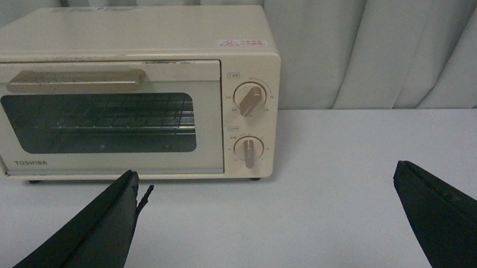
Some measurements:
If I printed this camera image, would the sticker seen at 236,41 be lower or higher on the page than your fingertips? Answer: Higher
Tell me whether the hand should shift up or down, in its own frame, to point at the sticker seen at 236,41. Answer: down
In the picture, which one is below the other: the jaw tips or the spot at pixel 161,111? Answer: The jaw tips
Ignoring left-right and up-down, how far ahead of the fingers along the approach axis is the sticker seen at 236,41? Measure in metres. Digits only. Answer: 0.266
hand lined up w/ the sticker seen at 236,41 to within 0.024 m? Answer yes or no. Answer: No
